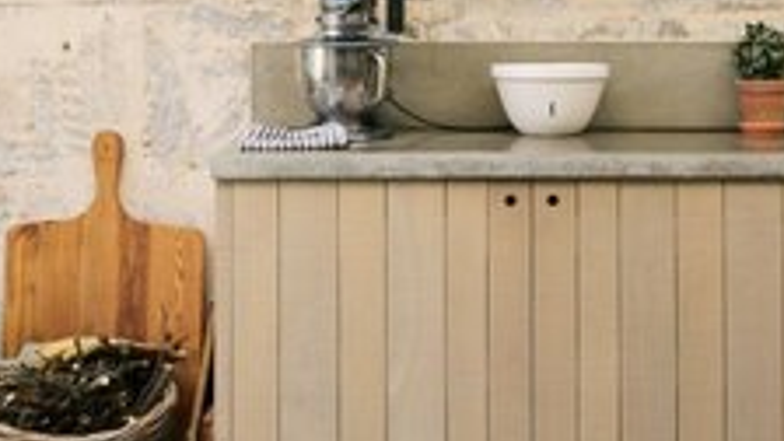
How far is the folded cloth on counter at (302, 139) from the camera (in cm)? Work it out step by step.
Endpoints: (239, 141), (351, 135)
Actual span ≈ 23.6 cm
Span in pixels = √((351 - 239)² + (141 - 135)²) = 112 px
Focal length ≈ 1900 px
Distance from the camera = focal length × actual span / span in pixels = 1900 × 23.6 / 112 = 400.4 cm
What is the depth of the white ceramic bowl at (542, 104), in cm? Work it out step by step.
Endpoints: (490, 75), (609, 75)
Actual span ≈ 26.7 cm
Span in pixels = 609 - 490 = 119 px
Distance from the camera = focal length × actual span / span in pixels = 1900 × 26.7 / 119 = 426.3 cm
